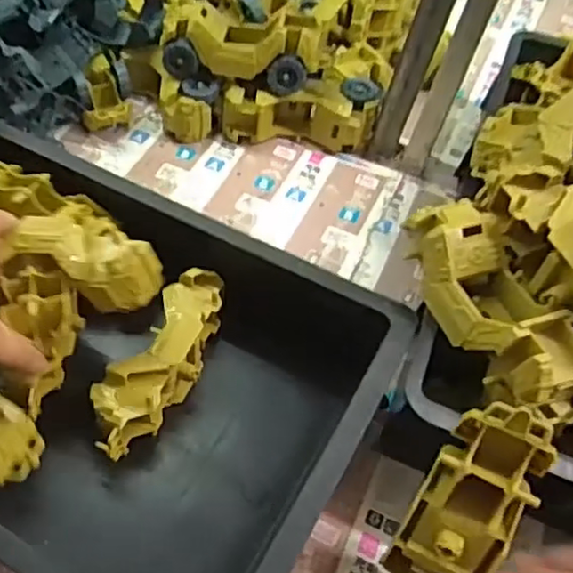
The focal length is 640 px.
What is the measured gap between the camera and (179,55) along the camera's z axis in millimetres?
693

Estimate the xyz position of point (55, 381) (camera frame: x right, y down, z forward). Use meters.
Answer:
(-0.188, 0.077, 0.488)

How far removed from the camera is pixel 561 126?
0.535 metres

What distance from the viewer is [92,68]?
72.2 cm

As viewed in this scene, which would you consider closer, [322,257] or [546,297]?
[546,297]

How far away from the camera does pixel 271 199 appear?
0.693 metres

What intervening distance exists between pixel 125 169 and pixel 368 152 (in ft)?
0.864

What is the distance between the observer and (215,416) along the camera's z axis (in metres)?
0.526

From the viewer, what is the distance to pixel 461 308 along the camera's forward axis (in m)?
0.474

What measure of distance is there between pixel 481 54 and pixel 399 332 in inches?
20.90

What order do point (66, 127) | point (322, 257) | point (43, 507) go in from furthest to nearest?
point (66, 127)
point (322, 257)
point (43, 507)

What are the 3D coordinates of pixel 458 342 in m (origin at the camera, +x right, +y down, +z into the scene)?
(0.114, 0.042, 0.480)

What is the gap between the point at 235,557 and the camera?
439 mm

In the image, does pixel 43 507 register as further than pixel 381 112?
No

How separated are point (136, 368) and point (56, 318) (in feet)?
0.239

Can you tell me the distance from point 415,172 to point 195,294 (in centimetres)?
32.2

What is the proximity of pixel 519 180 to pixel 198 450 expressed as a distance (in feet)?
0.990

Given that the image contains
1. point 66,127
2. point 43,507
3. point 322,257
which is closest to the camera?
point 43,507

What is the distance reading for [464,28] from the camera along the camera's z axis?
2.088 feet

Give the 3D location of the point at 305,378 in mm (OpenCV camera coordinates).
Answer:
(13, 86, 589)

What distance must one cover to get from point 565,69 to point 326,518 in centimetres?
41.1

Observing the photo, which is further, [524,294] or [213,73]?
[213,73]

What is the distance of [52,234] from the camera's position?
45.3 cm
